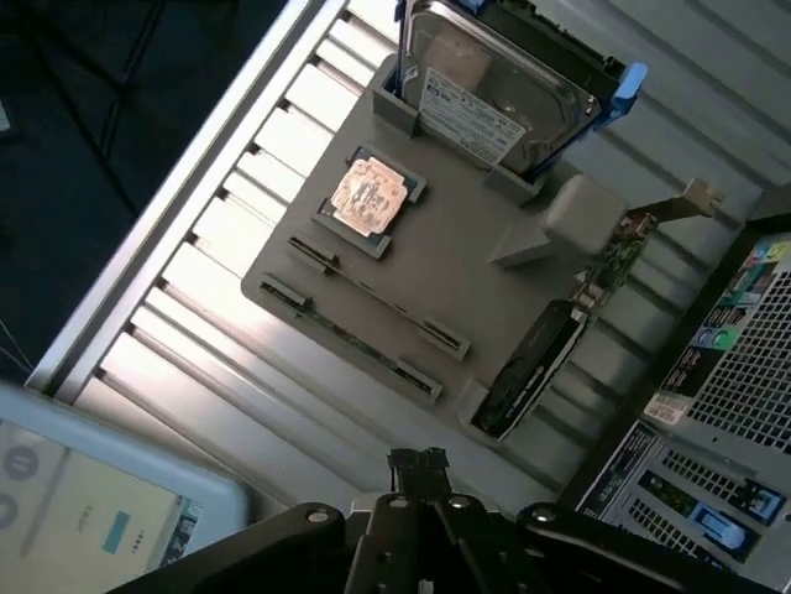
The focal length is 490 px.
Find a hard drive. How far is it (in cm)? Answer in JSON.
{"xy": [503, 86], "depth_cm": 23.0}
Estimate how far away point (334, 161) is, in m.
0.35
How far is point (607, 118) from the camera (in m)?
0.21
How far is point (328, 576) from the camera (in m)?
0.10
